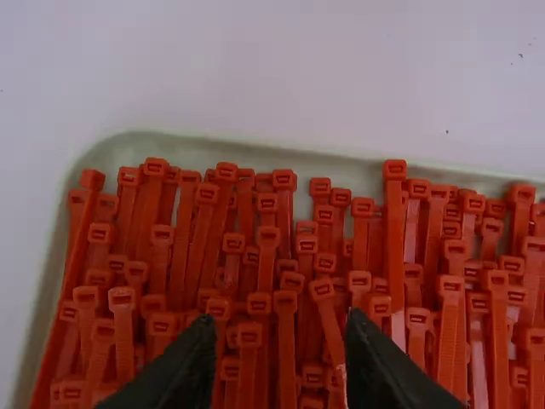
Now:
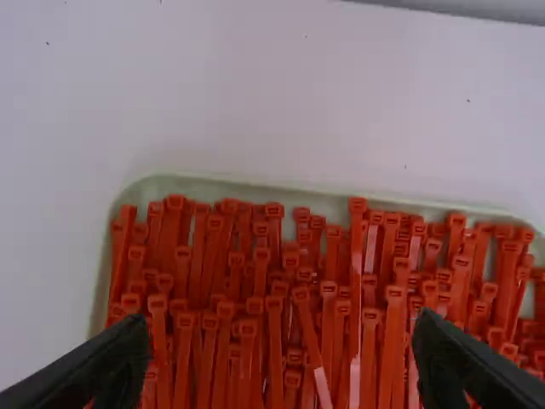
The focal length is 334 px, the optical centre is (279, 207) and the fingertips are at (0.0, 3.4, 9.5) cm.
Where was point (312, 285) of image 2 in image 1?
[337, 278]
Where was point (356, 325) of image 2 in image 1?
[399, 330]
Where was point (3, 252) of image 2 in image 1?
out of view
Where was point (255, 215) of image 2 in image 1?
[260, 185]
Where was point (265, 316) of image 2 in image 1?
[273, 320]
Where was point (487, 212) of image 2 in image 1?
out of view
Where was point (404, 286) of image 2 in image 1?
[462, 278]
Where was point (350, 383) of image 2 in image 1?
out of view
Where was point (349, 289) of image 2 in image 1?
[387, 282]
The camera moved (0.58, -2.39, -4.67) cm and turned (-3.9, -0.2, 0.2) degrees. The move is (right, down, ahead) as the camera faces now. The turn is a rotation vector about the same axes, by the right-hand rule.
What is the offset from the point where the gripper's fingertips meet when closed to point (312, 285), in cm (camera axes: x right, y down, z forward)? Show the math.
In image 1: (337, 278)
Lens distortion: small
Corrected for the turn = (337, 278) rotated by (3.9, 0.2, -0.2) degrees = (338, 254)
Parallax in y = 254 - 285 = -31 px
Pixels from centre = 254 - 207 = 47 px
Depth = (focal length × move down - pixels from centre × move ahead) / parallax = (334 × (-2.39) - 47 × (-4.67)) / (-31) = (-798.26 - (-219.49)) / (-31) = -578.77 / (-31) = 18.7 cm
Right of the camera = (x - centre x) × depth / focal length = (312 - 279) × 18.7 / 334 = 1.8 cm
Down from the camera = (y - centre y) × depth / focal length = (285 - 207) × 18.7 / 334 = 4.4 cm
From the fingertips = (right, down, depth) - fingertips = (1.8, 4.4, 18.7) - (0.0, 3.4, 9.5) = (1.8, 1.0, 9.2) cm
Between the fingers? no
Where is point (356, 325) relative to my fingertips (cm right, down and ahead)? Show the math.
In image 1: (399, 330)
Lens distortion: small
Corrected for the turn = (399, 330) rotated by (3.9, 0.2, -0.2) degrees = (398, 305)
Parallax in x = 398 - 356 = 42 px
Pixels from centre = 398 - 279 = 119 px
Depth = (focal length × move right - pixels from centre × move ahead) / parallax = (334 × 0.58 - 119 × (-4.67)) / 42 = (193.72 - (-555.73)) / 42 = 749.45 / 42 = 17.8 cm
Right of the camera = (x - centre x) × depth / focal length = (356 - 279) × 17.8 / 334 = 4.1 cm
Down from the camera = (y - centre y) × depth / focal length = (325 - 207) × 17.8 / 334 = 6.3 cm
From the fingertips = (right, down, depth) - fingertips = (4.1, 6.3, 17.8) - (0.0, 3.4, 9.5) = (4.1, 2.9, 8.3) cm
Between the fingers? no
